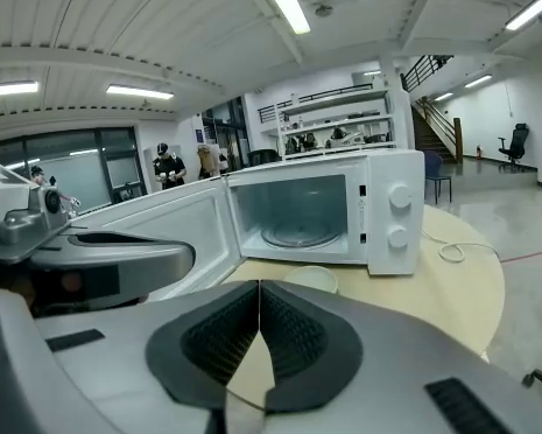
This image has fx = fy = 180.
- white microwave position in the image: <340, 208>
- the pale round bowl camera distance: 34.3 centimeters
